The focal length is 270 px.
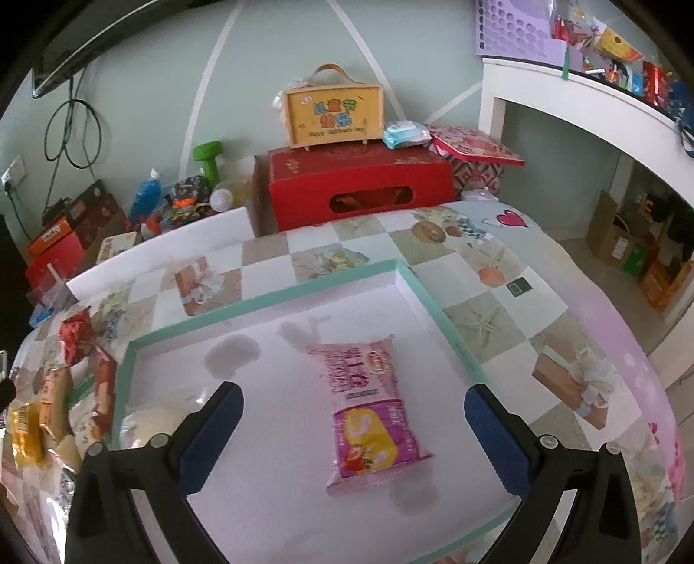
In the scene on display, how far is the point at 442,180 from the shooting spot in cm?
44.1

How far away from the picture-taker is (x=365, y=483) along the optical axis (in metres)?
0.133

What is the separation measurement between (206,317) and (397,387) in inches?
7.10

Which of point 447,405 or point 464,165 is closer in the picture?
point 447,405

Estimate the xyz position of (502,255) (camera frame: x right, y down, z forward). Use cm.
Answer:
(17.9, -6.0, 27.6)

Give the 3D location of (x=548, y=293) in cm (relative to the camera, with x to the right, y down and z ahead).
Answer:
(20.4, -1.4, 22.4)

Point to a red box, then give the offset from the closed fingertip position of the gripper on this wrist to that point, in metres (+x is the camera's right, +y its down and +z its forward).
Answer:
(360, 191), offset (0.014, -0.231, 0.295)

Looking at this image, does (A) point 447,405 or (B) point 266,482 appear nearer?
(B) point 266,482

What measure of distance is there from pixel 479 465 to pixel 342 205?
0.409 metres

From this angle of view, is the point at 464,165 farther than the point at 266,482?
Yes

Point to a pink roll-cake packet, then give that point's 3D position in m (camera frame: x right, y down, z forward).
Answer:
[369, 408], at (0.010, 0.060, 0.149)

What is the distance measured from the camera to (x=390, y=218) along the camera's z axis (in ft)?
1.169

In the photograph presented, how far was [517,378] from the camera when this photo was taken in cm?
18.9

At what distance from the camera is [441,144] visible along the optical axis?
448 mm

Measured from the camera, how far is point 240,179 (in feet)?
1.795

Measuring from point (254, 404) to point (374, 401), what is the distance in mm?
102

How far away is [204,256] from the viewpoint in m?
0.324

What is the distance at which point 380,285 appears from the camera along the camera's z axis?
0.873 feet

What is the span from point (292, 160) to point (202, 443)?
1.685ft
